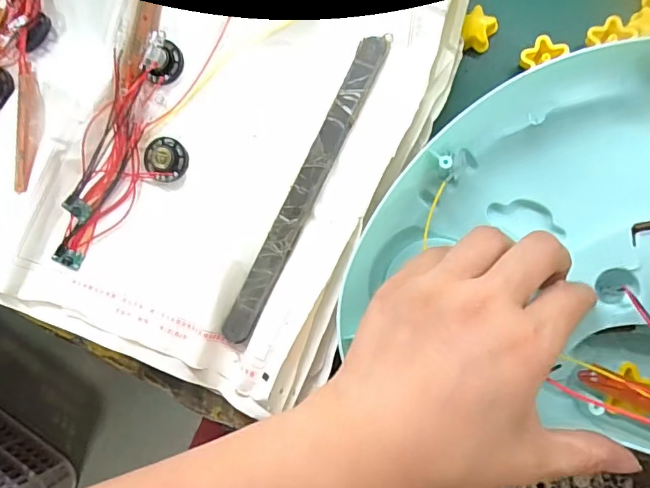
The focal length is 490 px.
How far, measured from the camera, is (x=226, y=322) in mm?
306

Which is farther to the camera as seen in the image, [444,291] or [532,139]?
[532,139]

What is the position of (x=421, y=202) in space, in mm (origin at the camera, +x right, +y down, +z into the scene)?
(50, -22, 257)

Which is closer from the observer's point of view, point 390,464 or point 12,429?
point 390,464

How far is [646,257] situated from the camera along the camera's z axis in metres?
0.245

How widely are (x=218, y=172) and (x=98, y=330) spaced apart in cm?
12.5

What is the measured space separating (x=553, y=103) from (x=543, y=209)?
54mm

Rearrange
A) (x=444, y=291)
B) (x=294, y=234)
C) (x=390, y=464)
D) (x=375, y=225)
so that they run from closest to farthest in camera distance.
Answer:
(x=390, y=464) < (x=444, y=291) < (x=375, y=225) < (x=294, y=234)

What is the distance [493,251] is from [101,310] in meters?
0.235

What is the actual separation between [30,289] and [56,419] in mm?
909

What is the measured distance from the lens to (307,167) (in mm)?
302

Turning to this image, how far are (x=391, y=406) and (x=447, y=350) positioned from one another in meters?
0.030

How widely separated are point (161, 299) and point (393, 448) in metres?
0.187

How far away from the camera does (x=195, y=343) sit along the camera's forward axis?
1.002 feet

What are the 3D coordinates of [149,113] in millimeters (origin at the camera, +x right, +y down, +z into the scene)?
(-111, -83, 312)

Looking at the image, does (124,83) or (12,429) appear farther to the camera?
(12,429)

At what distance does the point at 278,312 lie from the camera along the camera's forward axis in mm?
297

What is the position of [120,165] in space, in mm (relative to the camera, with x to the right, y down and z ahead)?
(-129, -50, 311)

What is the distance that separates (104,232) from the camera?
31.3cm

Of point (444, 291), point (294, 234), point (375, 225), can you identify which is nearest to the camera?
point (444, 291)

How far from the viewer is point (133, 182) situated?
0.313 metres

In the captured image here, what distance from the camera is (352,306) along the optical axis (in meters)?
0.240

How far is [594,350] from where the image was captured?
26.3cm
